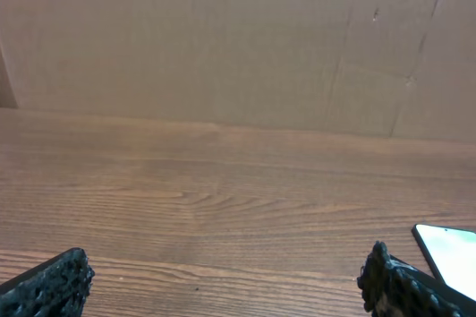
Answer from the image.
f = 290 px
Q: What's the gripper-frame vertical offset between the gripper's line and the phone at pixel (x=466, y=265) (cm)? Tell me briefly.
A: 16.3 cm down.
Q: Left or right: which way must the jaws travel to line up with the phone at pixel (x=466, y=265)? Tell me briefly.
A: Looks like right.
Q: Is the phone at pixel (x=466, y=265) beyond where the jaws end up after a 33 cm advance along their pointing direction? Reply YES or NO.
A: NO
